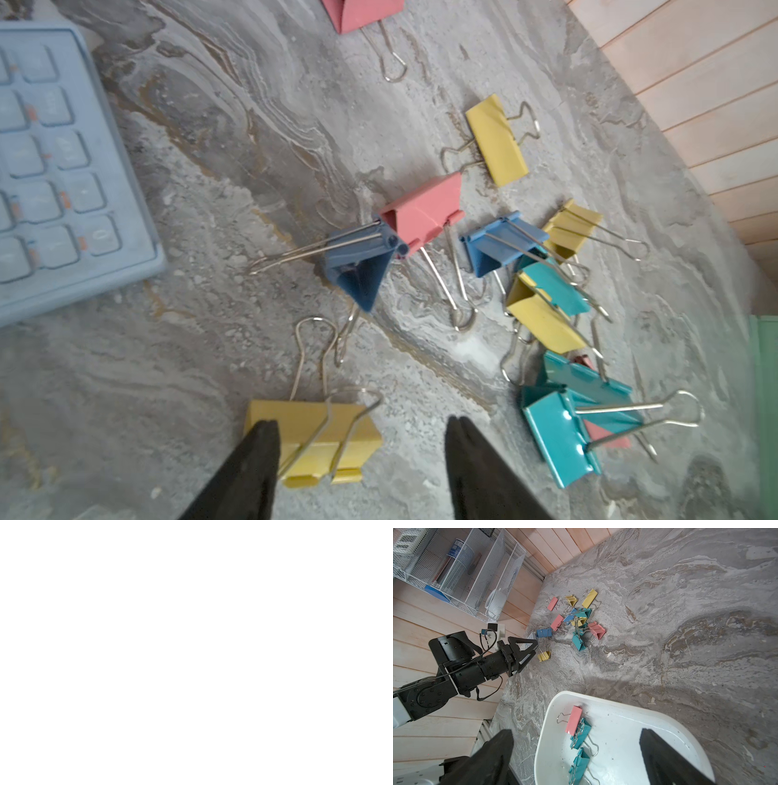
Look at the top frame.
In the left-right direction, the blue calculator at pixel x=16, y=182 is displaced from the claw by 96 mm to the left.
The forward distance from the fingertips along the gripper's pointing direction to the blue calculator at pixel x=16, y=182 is 24 mm.
